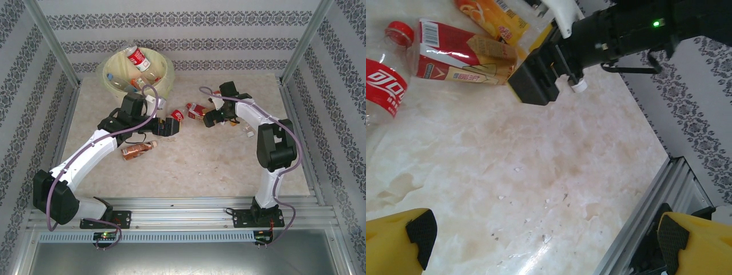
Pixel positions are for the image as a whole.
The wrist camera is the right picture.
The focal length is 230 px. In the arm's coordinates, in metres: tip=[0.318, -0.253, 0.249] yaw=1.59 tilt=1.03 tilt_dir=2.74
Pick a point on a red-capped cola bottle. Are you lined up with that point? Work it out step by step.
Red-capped cola bottle: pixel (382, 85)
Spot straight below the gripper: (436, 236)
Offset right in the picture ~ -0.094 m
Offset up in the picture ~ 0.140 m
Picture right, in the arm's axes = (cos(yaw), sin(yaw)) = (cos(1.59), sin(1.59)) = (-0.019, 1.000)
Picture up, in the arm's axes = (-sin(yaw), cos(yaw)) = (-1.000, -0.019)
Move = offset right * picture right + offset up * picture up = -0.094 * (-0.019, 1.000) + 0.140 * (-1.000, -0.019) = (-0.138, -0.097) m
Target = tip + move = (0.318, -0.253) + (-0.138, -0.097) = (0.180, -0.350) m
Distance to move = sqrt((-0.138)**2 + (-0.097)**2) = 0.169 m
Lined up (within 0.02 m)? 0.169 >= 0.02, so no
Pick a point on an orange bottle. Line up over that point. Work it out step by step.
Orange bottle: pixel (493, 17)
Spot straight below the gripper: (436, 236)
Offset right in the picture ~ 0.008 m
Offset up in the picture ~ 0.330 m
Picture right, in the arm's axes = (cos(yaw), sin(yaw)) = (cos(1.59), sin(1.59)) = (-0.019, 1.000)
Picture up, in the arm's axes = (-sin(yaw), cos(yaw)) = (-1.000, -0.019)
Move = offset right * picture right + offset up * picture up = 0.008 * (-0.019, 1.000) + 0.330 * (-1.000, -0.019) = (-0.330, 0.002) m
Target = tip + move = (0.318, -0.253) + (-0.330, 0.002) = (-0.012, -0.251) m
Distance to move = sqrt((-0.330)**2 + 0.002**2) = 0.330 m
Lined up to begin with (within 0.02 m)? 0.330 >= 0.02, so no
